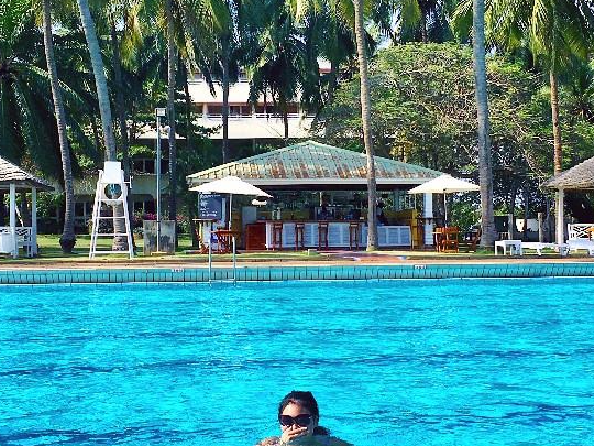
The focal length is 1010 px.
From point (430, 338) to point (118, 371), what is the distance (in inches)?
154

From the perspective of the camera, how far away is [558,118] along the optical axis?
1284 inches

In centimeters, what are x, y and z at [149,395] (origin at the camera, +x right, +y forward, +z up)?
(-128, 881, -150)

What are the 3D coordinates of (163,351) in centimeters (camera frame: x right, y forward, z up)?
(-146, 1112, -141)

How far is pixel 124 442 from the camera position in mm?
7251

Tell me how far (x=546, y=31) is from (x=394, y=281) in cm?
1204

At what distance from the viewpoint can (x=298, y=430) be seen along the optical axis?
6143 millimetres

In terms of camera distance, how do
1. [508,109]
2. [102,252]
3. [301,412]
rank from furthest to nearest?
1. [508,109]
2. [102,252]
3. [301,412]

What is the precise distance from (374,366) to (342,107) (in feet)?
82.2

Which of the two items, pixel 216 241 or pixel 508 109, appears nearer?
pixel 216 241

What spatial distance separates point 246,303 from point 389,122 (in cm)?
1826

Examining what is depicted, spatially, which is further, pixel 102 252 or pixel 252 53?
pixel 252 53

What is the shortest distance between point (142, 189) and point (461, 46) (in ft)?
60.5

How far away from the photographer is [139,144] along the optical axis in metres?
47.3

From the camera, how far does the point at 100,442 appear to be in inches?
285

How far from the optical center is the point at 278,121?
51573mm

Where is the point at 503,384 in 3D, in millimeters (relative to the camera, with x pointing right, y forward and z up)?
(1869, 9214, -1464)

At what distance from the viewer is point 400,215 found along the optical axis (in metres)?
30.1

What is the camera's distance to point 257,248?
28.7 meters

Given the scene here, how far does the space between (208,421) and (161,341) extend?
412 cm

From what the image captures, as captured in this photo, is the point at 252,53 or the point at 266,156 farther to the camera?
the point at 252,53

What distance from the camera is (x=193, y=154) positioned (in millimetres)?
42312

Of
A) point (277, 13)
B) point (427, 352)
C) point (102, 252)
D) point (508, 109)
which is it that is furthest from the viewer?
point (277, 13)
